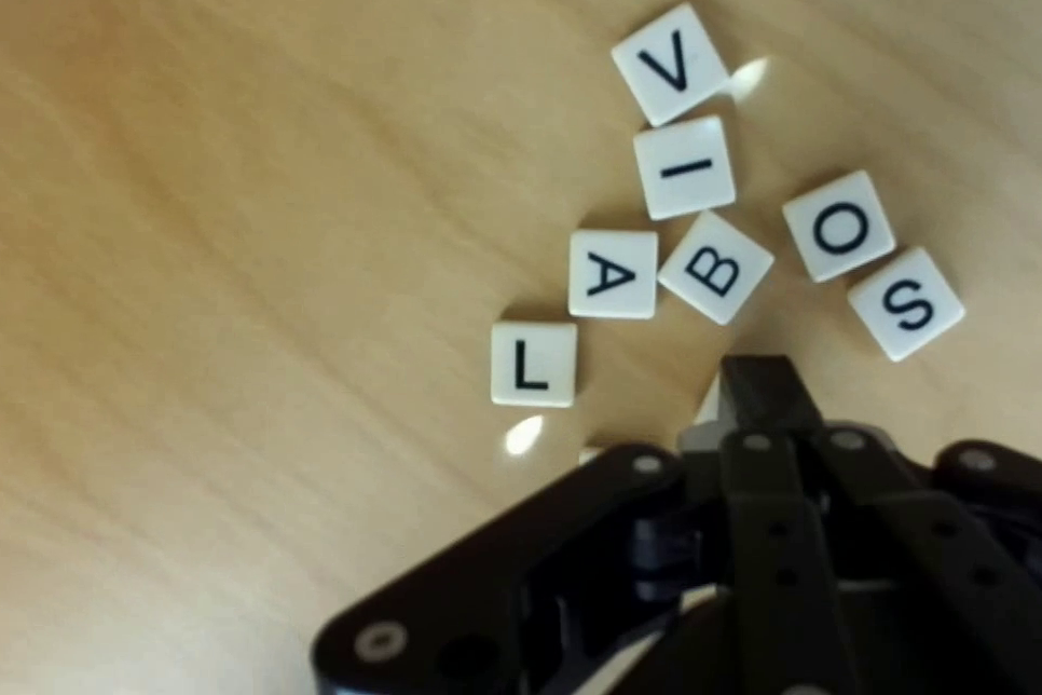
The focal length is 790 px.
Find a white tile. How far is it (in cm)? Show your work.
Position in the image: (836, 218)
Endpoints: (796, 245), (882, 208)
Apparent span = √((882 - 796)² + (245 - 208)²) = 94 px
Physical span ≈ 1.9 cm
Depth = focal length · physical span / apparent span = 790 · 1.9 / 94 = 16.0 cm
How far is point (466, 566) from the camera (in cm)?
9.8
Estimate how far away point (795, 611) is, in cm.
8.2
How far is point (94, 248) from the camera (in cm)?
17.7
